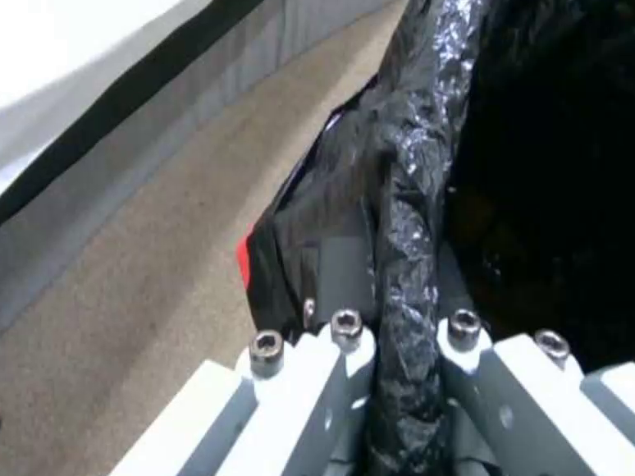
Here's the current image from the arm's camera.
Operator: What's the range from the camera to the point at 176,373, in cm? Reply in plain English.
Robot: Measured from the camera, the point at 176,373 is 50.4 centimetres away.
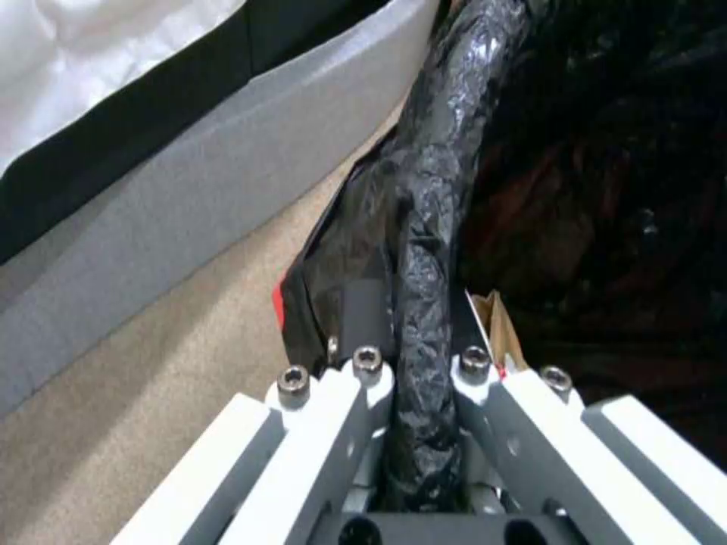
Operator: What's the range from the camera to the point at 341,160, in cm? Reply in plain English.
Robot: Measured from the camera, the point at 341,160 is 74.4 centimetres away.
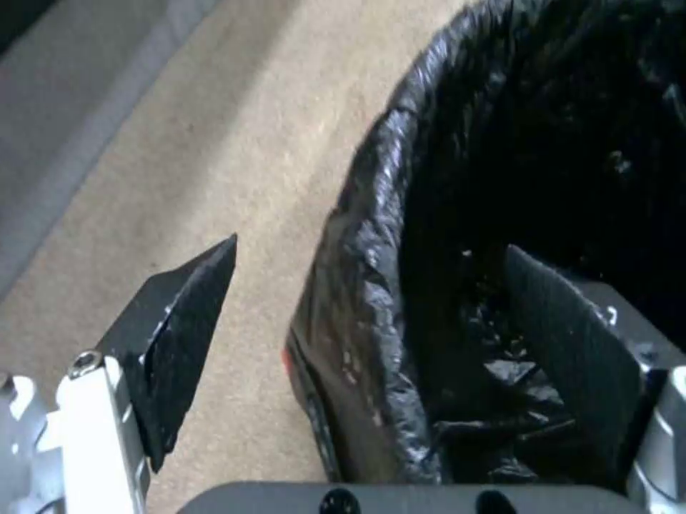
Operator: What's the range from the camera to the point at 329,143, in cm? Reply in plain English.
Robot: Measured from the camera, the point at 329,143 is 48.7 centimetres away.
